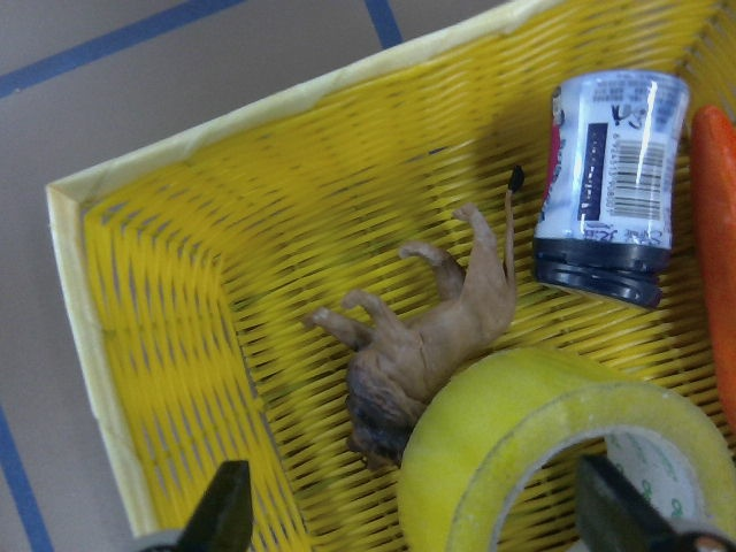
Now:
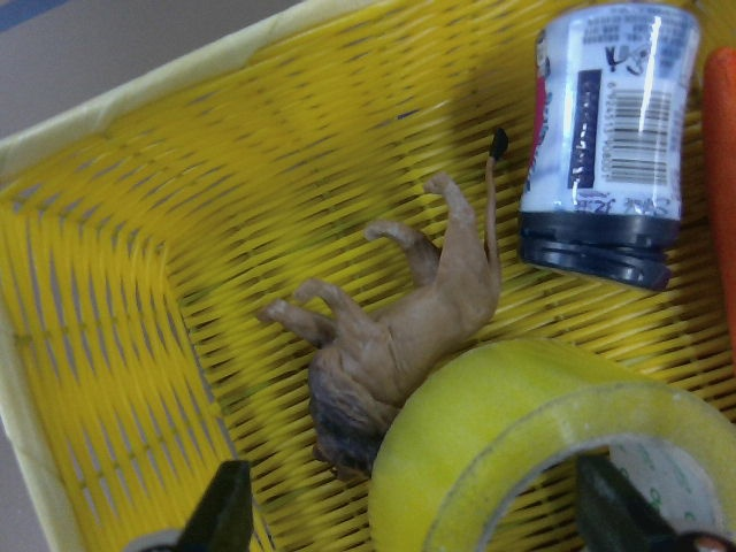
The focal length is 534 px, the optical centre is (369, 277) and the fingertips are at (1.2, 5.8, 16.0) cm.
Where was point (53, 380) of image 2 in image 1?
[131, 371]
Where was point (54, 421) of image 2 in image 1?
[133, 406]
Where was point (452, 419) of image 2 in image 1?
[477, 411]
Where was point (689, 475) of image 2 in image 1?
[675, 465]
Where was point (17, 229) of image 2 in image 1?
[104, 240]
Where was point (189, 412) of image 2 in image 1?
[237, 405]
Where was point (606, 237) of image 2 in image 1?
[609, 262]
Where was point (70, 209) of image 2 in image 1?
[147, 224]
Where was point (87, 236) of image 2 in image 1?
[159, 247]
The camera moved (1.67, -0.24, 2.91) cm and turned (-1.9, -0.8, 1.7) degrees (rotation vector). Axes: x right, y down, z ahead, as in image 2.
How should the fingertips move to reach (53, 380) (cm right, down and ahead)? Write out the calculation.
Same point in image 1: (131, 371)
Lens distortion: small
Corrected for the turn = (131, 371) rotated by (1.9, 0.8, -1.7) degrees = (144, 359)
Shift in x = 144 - 53 = 91 px
Pixels from centre = 144 - 369 = -225 px
Depth = (focal length * move right - pixels from centre * move ahead) / shift = (534 * 1.67 - (-225) * 2.91) / 91 = (891.78 - (-654.75)) / 91 = 1546.53 / 91 = 17.0 cm
Right of the camera = (x - centre x) * depth / focal length = (53 - 369) * 17.0 / 534 = -10.1 cm
Down from the camera = (y - centre y) * depth / focal length = (380 - 277) * 17.0 / 534 = 3.3 cm
Offset = (right, down, depth) - fingertips = (-10.1, 3.3, 17.0) - (1.2, 5.8, 16.0) = (-11.3, -2.5, 1.0) cm
Is that point where the fingertips would close? no
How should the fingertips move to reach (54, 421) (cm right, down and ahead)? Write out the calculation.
Same point in image 1: (133, 406)
Lens distortion: small
Corrected for the turn = (133, 406) rotated by (1.9, 0.8, -1.7) degrees = (147, 393)
Shift in x = 147 - 54 = 93 px
Pixels from centre = 147 - 369 = -222 px
Depth = (focal length * move right - pixels from centre * move ahead) / shift = (534 * 1.67 - (-222) * 2.91) / 93 = (891.78 - (-646.02)) / 93 = 1537.8 / 93 = 16.5 cm
Right of the camera = (x - centre x) * depth / focal length = (54 - 369) * 16.5 / 534 = -9.7 cm
Down from the camera = (y - centre y) * depth / focal length = (421 - 277) * 16.5 / 534 = 4.4 cm
Offset = (right, down, depth) - fingertips = (-9.7, 4.4, 16.5) - (1.2, 5.8, 16.0) = (-10.9, -1.4, 0.5) cm
Is that point where the fingertips would close? no
